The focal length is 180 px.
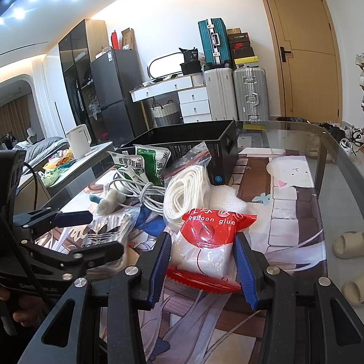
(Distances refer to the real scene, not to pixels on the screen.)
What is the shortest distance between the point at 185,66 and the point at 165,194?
2018 mm

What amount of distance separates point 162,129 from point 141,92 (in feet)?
6.636

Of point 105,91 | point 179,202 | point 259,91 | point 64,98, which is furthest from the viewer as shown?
point 64,98

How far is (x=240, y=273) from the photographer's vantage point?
0.286ft

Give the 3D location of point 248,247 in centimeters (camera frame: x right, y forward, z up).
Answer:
(3.9, 9.4, -3.8)

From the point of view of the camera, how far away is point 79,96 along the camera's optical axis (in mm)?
2382

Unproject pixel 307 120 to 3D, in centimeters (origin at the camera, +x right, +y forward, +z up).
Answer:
(83.2, 93.4, 43.5)

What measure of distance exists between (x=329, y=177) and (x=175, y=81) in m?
2.001

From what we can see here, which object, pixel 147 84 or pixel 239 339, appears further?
pixel 147 84

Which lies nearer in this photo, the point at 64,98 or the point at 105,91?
the point at 105,91

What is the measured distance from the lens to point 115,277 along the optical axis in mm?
72

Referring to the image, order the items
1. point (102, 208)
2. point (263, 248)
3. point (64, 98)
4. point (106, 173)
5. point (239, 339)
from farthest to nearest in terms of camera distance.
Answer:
point (64, 98) > point (106, 173) > point (102, 208) > point (263, 248) > point (239, 339)

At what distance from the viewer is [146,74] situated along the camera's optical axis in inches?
89.30

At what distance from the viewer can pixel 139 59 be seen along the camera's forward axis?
7.133ft

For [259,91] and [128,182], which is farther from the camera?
[259,91]

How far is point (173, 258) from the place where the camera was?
0.374 feet

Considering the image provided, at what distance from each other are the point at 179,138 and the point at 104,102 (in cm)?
245.9

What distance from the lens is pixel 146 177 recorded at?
257 millimetres

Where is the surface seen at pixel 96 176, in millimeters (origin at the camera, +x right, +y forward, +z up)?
(-226, 430, 17)

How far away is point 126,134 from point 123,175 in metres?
2.373

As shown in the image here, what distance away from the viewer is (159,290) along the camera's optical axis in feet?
0.256

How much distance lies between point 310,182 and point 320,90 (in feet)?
7.948

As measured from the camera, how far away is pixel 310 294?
5.1 centimetres
